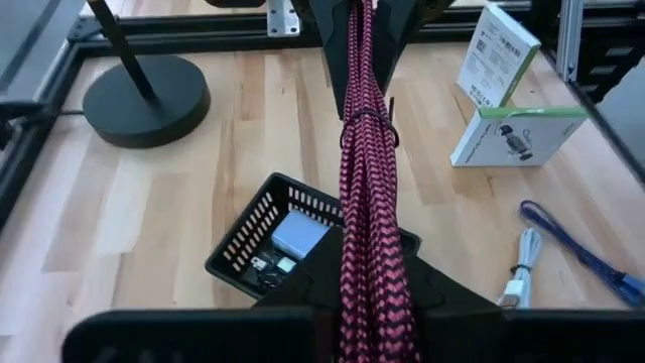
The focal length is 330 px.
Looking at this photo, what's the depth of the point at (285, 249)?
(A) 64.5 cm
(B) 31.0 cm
B
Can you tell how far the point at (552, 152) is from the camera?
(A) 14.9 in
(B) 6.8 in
A
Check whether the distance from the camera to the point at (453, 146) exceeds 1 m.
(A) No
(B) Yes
A
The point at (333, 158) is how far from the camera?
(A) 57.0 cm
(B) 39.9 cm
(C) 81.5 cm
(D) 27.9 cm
B
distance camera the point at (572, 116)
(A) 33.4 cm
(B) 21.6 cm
A
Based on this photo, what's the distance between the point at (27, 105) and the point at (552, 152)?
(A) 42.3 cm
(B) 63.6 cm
B
